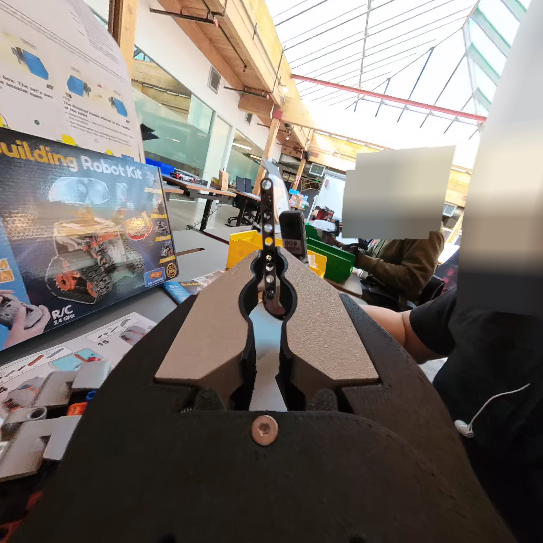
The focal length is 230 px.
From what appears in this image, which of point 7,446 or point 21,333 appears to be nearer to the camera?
point 7,446

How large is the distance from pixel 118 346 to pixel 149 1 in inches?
221.29

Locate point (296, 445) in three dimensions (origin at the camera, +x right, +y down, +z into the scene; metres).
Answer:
(0.005, 0.036, 0.048)

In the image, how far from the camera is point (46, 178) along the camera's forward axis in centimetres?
27.0

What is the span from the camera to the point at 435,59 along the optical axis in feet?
16.270

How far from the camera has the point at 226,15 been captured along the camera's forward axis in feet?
11.166

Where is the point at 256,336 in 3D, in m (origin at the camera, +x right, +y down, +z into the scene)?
(-0.028, 0.121, 0.426)

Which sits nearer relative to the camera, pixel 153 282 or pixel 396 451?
pixel 396 451

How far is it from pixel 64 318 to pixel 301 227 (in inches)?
14.13

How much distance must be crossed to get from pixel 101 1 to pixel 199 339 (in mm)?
5234

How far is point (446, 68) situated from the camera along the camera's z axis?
4.925 m

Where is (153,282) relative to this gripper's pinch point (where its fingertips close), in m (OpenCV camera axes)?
(-0.220, 0.034, 0.272)

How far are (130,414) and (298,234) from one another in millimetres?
378

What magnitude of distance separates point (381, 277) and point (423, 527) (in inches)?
49.01

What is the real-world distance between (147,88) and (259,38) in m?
2.304

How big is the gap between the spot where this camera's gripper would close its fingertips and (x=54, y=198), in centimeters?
30.0

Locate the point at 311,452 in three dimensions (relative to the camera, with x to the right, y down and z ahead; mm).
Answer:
(8, 37, 47)

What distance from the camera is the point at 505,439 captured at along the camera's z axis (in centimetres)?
23.0

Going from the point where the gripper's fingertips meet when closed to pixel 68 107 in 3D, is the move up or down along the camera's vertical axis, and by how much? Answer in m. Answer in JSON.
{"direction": "up", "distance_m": 0.245}

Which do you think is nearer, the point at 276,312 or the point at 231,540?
the point at 231,540

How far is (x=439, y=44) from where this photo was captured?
480.9 cm

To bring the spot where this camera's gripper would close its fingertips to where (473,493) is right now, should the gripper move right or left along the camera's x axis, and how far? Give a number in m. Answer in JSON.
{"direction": "right", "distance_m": 0.040}

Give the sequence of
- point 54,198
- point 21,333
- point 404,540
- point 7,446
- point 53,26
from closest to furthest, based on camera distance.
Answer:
point 404,540 < point 7,446 < point 21,333 < point 54,198 < point 53,26

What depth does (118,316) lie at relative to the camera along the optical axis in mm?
362

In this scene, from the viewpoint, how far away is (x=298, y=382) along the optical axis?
0.236ft

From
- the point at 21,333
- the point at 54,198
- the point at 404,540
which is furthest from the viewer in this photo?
the point at 54,198

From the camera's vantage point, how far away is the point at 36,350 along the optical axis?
0.878 ft
